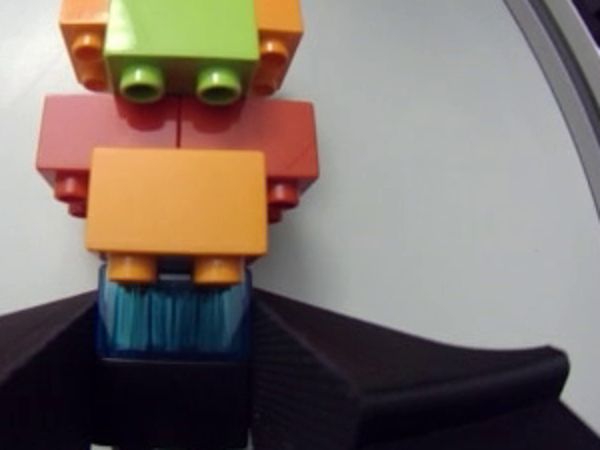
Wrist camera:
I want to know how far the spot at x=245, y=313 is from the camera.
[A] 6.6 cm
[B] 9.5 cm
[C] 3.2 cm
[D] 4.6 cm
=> B
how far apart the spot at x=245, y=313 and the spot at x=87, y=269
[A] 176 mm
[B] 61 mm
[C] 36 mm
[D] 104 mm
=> B
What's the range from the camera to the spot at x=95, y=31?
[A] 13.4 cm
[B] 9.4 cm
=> B
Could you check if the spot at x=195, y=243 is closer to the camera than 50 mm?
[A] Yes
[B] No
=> B
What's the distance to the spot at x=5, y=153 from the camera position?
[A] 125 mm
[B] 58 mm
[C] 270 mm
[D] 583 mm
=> A
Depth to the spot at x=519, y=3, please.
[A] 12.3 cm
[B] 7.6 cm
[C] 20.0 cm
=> C
